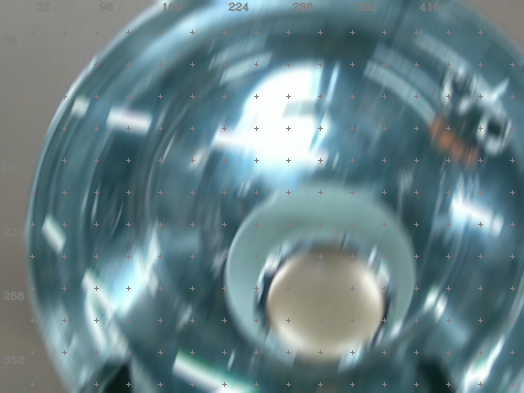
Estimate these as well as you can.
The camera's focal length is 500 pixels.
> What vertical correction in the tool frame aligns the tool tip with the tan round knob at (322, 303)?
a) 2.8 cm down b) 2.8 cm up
b
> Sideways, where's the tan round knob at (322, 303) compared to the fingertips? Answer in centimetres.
1.6 cm right
